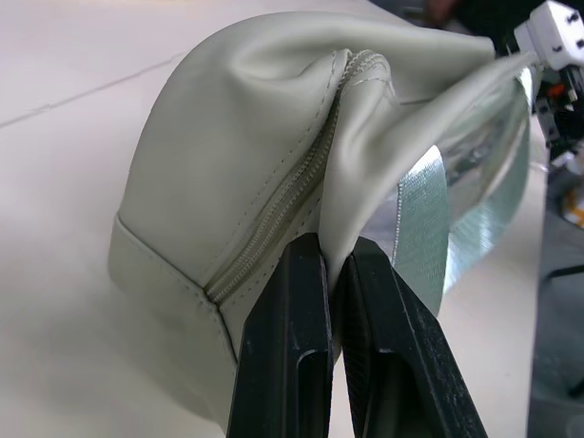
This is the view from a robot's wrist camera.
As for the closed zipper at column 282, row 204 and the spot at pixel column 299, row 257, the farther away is the closed zipper at column 282, row 204.
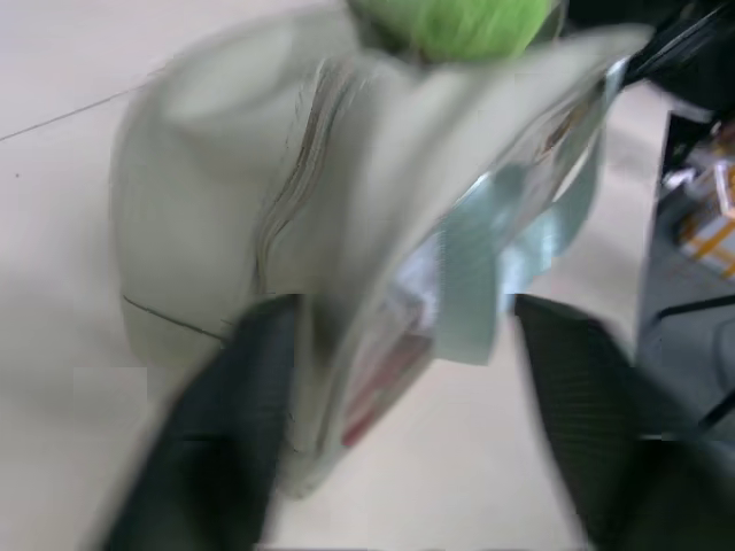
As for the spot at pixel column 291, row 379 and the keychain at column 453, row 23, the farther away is the keychain at column 453, row 23.
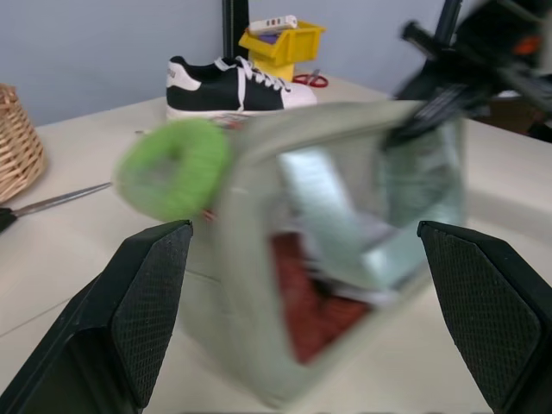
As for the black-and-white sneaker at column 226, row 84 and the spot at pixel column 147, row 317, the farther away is the black-and-white sneaker at column 226, row 84.
